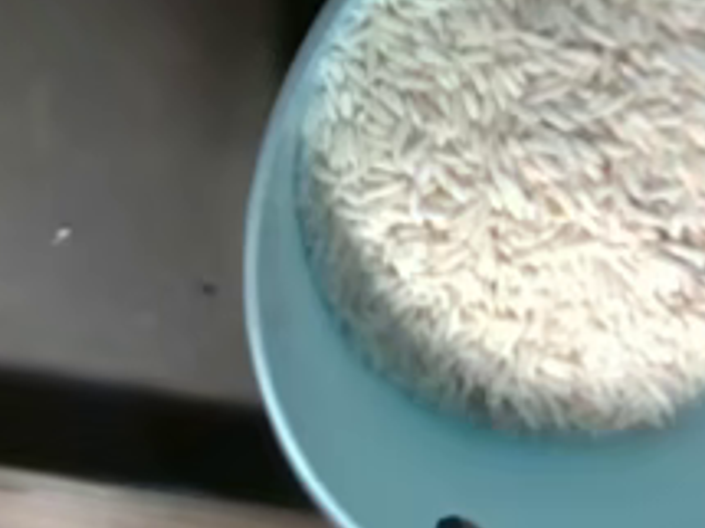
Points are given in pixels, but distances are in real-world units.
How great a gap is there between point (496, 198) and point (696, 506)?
5.9cm

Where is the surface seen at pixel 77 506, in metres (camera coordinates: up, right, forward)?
(-0.045, -0.051, 0.194)

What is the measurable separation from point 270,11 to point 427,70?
0.03 m

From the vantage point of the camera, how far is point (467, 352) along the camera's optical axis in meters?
0.19

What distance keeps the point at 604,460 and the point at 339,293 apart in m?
0.05

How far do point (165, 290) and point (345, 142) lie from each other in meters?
0.04

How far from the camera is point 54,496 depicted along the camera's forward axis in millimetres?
192

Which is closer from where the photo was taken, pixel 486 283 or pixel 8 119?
pixel 8 119

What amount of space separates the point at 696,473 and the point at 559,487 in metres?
0.02

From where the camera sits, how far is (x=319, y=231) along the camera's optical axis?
0.18 metres

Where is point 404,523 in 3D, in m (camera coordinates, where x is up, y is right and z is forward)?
(-0.038, 0.007, 0.163)

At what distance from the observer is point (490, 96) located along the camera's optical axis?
6.86 inches

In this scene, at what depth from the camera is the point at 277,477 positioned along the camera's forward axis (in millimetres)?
196

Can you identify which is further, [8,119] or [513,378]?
[513,378]

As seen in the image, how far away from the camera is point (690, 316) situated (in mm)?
188

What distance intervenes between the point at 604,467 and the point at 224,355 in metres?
0.07

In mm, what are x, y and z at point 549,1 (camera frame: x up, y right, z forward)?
(41, 30, 170)

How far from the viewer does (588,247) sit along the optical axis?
0.18 m

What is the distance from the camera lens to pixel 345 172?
0.18 m

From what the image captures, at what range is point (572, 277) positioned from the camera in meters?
0.18
